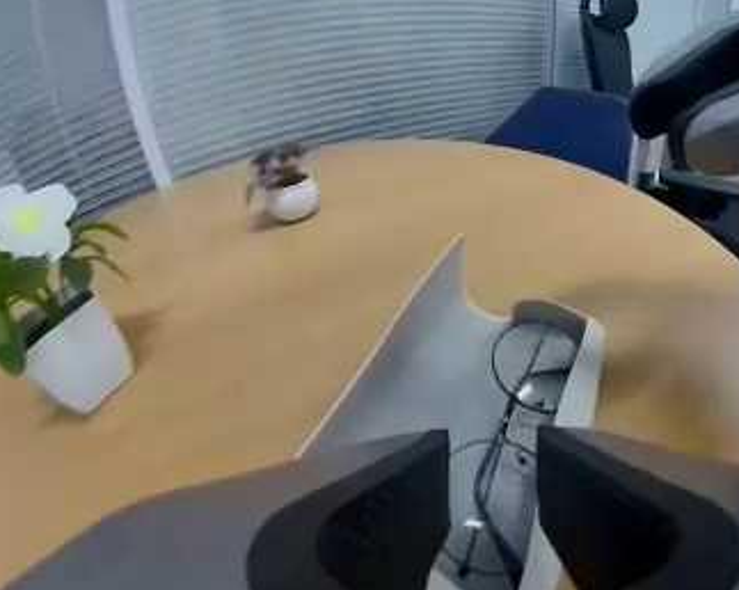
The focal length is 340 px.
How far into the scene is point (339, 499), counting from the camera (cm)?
Approximately 6.4 centimeters.
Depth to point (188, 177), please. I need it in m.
Maybe 0.735 meters.
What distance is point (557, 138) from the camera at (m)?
Its depth is about 0.670 meters.
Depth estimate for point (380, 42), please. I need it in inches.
Depth: 27.7 inches.
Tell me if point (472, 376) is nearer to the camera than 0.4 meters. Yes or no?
Yes
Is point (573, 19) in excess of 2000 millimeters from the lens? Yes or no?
No
